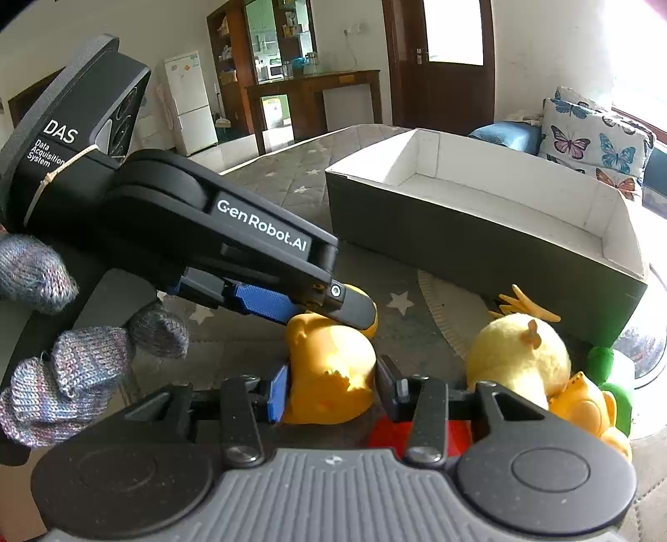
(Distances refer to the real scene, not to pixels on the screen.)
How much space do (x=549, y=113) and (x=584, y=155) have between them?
28.6 centimetres

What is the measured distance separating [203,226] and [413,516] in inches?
3.48

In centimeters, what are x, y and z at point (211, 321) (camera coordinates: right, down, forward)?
(-10.1, 2.7, 24.2)

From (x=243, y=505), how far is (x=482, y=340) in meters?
0.144

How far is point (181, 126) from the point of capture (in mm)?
3201

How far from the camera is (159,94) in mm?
3010

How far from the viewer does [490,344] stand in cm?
14.3

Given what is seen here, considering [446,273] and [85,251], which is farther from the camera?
[446,273]

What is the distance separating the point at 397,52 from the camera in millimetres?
1836

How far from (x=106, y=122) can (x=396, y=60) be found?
2.516 m

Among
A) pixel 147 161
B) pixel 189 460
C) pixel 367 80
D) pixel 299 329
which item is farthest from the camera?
pixel 367 80

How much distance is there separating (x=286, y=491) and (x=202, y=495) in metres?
0.015

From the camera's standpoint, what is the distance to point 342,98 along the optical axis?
2.409 metres

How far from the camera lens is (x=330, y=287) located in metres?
0.143

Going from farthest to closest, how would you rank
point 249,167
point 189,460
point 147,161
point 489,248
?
point 249,167
point 489,248
point 147,161
point 189,460

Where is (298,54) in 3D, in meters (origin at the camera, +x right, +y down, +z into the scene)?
(-0.365, -2.463, 2.569)

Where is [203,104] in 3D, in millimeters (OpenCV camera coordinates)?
(-1698, -2409, 3271)

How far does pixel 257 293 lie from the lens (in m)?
0.187

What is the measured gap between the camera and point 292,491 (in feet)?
0.151

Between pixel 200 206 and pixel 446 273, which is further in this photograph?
pixel 446 273

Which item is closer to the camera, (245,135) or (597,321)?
(597,321)

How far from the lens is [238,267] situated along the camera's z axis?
0.110 meters

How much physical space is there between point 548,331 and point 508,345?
2.7cm
